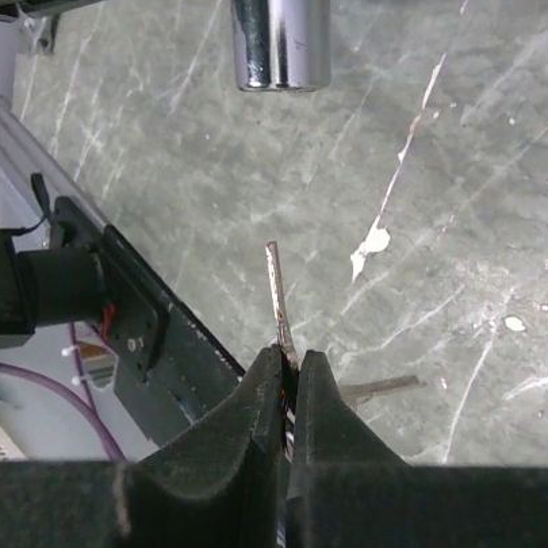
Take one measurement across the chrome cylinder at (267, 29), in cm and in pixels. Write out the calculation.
Physical size ≈ 2.3 cm
Edge pixels: (234, 29), (329, 29)
Apparent size = 329 − 234 = 95 px
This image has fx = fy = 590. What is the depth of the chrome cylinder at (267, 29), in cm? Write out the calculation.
Distance from the camera = focal length × physical size ÷ apparent size = 590 × 2.3 ÷ 95 = 14.3 cm
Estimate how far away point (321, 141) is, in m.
0.309
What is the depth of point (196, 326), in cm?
41.5
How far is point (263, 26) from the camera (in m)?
0.137
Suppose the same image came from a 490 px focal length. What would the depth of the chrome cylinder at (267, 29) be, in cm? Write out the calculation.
Distance from the camera = focal length × physical size ÷ apparent size = 490 × 2.3 ÷ 95 = 11.9 cm
